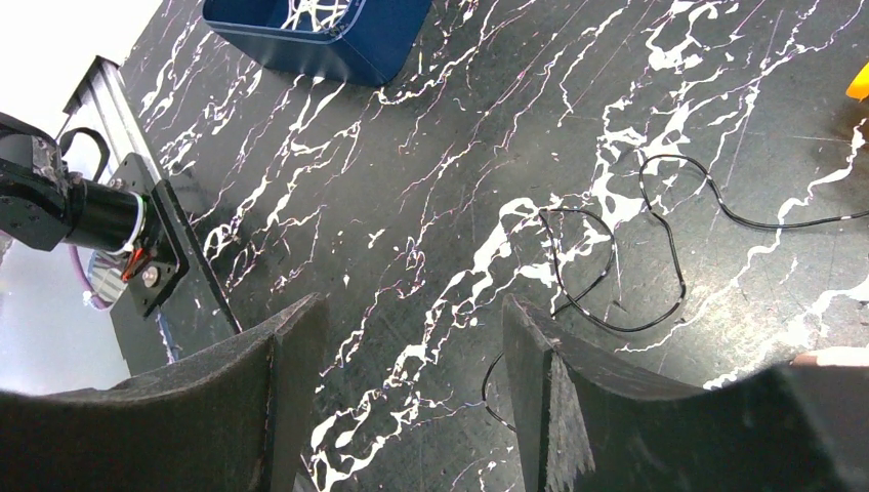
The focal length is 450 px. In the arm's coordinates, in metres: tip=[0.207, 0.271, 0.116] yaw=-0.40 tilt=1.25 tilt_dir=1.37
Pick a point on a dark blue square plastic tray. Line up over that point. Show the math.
Dark blue square plastic tray: at (357, 51)
Spot straight below the gripper: (516, 336)
Error right in the picture ≈ -0.080 m
Error up in the picture ≈ 0.186 m
Picture right, in the arm's axes = (cos(yaw), sin(yaw)) = (cos(-0.40), sin(-0.40)) = (0.921, -0.389)
Picture up, in the arm's axes = (-sin(yaw), cos(yaw)) = (0.389, 0.921)
Move = error right × picture right + error up × picture up = -0.080 × (0.921, -0.389) + 0.186 × (0.389, 0.921) = (-0.001, 0.202) m
Target = tip + move = (0.207, 0.271) + (-0.001, 0.202) = (0.206, 0.473) m
Distance to move = √((-0.001)² + 0.202²) = 0.202 m
Lined up to begin with (within 0.02 m)? 0.202 ≥ 0.02, so no
